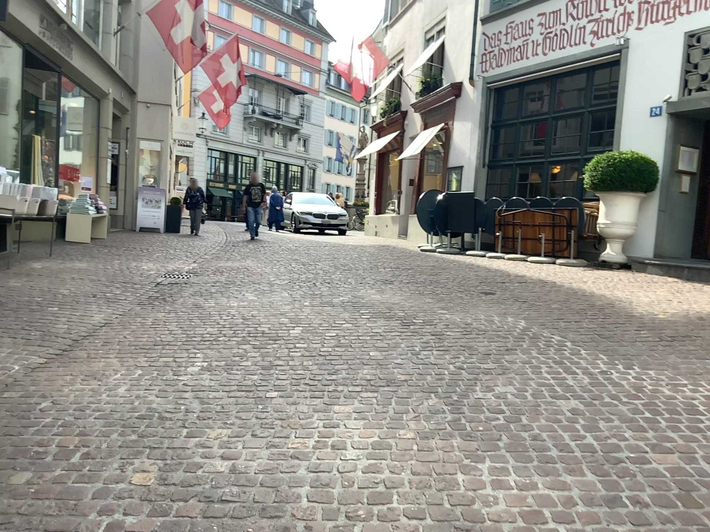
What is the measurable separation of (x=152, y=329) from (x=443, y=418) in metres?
2.77

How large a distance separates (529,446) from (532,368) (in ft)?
3.95

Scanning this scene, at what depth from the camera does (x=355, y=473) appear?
8.13 ft

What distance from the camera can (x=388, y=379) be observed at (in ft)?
12.0

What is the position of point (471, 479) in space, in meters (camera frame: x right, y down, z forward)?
(0.51, 0.89, 2.44)

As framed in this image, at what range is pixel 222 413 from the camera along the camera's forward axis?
3109 millimetres

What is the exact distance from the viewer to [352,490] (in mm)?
2350

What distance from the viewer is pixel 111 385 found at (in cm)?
351

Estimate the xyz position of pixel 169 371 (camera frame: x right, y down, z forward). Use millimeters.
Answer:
(-1166, 681, 3781)

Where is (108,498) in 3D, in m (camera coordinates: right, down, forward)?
(-0.94, 0.91, 2.29)

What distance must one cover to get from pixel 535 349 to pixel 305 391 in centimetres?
187

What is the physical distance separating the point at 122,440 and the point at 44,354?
5.46 feet

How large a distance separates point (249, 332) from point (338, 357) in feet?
3.36

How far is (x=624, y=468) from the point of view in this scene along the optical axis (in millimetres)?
2531

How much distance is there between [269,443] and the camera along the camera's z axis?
2752 mm

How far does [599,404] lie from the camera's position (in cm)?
322

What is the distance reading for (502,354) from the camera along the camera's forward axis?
422 centimetres

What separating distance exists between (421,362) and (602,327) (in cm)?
186
